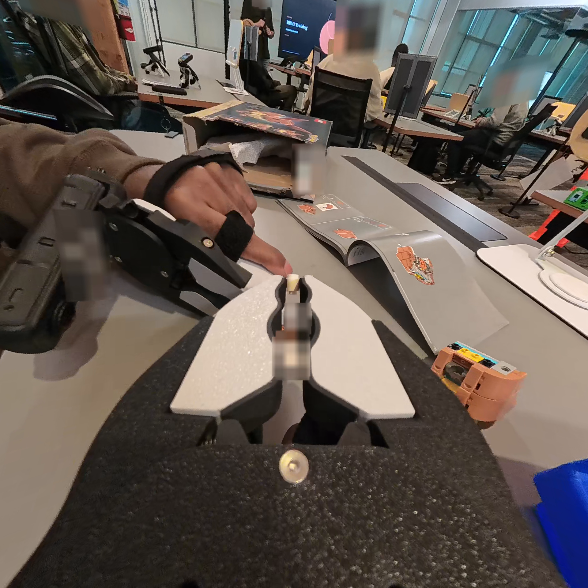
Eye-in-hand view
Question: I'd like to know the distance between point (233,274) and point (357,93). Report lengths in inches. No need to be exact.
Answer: About 90 in.

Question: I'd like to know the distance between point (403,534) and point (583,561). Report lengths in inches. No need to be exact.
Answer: About 7 in.

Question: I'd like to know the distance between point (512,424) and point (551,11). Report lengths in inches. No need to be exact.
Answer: About 329 in.

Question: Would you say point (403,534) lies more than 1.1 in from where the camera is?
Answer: Yes.

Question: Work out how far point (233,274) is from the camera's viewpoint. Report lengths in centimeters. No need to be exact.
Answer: About 17 cm.

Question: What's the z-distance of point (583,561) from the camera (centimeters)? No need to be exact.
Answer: About 12 cm.

